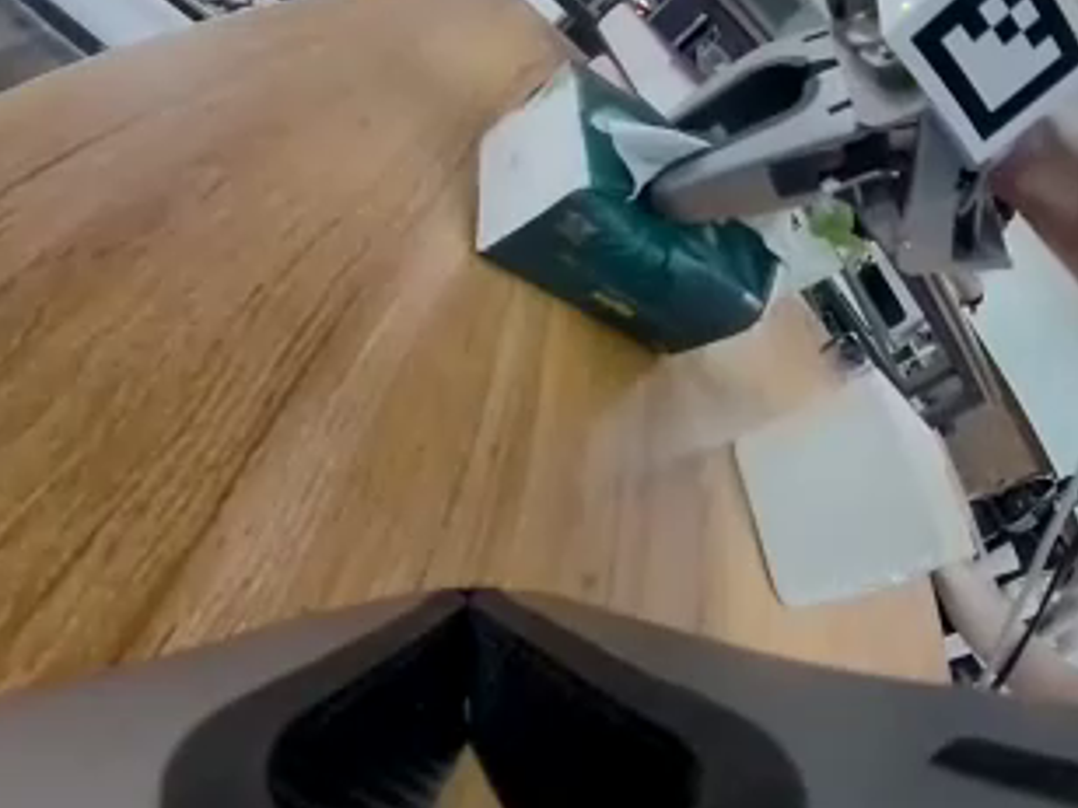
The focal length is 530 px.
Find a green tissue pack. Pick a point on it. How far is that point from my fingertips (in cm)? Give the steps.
Where the fingertips would meet: at (503, 576), depth ~ 11.0 cm
Green tissue pack: at (565, 162), depth ~ 22.2 cm
Forward = object depth - fingertip depth = 22.2 - 11.0 = 11.2 cm
Right of the fingertips ~ 3.5 cm
Down from the fingertips ~ -12.9 cm
Distance = sqrt(forward**2 + right**2 + down**2) = sqrt(11.2**2 + 3.5**2 + (-12.9)**2) = 17.4 cm
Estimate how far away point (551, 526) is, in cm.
19.1
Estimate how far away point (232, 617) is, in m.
0.11
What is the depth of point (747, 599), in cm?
25.1
